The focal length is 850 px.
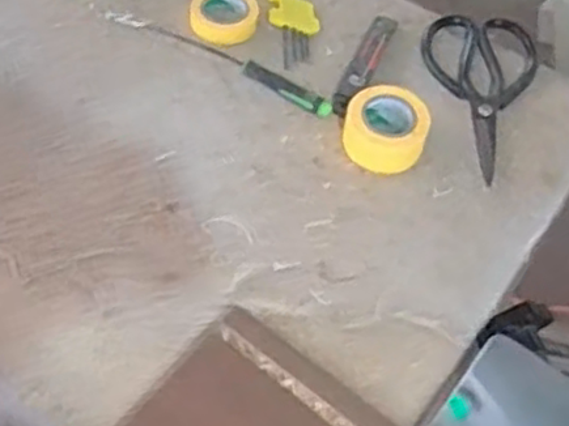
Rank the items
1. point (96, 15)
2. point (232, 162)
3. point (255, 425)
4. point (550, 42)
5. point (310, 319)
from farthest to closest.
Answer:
1. point (550, 42)
2. point (96, 15)
3. point (232, 162)
4. point (310, 319)
5. point (255, 425)

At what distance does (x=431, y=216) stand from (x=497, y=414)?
13.16 inches

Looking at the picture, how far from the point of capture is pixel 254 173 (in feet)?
2.267

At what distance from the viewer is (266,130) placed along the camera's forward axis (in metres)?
0.718

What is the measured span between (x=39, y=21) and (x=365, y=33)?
30.3 cm

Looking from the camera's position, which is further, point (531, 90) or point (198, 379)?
point (531, 90)

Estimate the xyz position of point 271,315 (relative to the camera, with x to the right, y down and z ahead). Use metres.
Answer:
(-0.010, 0.072, 0.613)

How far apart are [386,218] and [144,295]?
7.76 inches

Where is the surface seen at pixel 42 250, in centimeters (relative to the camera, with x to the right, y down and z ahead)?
(-18.2, 2.8, 63.5)

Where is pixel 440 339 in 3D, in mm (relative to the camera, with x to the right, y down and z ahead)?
(108, 88, 615)

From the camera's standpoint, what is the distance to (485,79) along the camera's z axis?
771 mm

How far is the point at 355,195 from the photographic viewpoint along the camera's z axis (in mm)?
685

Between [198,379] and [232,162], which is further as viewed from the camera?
[232,162]

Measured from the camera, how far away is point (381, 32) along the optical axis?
0.791m

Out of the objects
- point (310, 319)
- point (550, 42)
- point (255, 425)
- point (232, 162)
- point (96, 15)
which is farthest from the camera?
point (550, 42)

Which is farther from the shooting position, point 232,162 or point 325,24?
point 325,24

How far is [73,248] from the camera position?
0.639 metres

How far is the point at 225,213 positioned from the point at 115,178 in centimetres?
9.6

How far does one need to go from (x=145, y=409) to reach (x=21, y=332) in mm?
112

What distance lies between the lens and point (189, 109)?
0.730 meters

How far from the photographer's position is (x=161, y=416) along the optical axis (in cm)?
55.4

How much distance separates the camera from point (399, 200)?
0.685 metres

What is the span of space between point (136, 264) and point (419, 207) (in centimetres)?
22.6
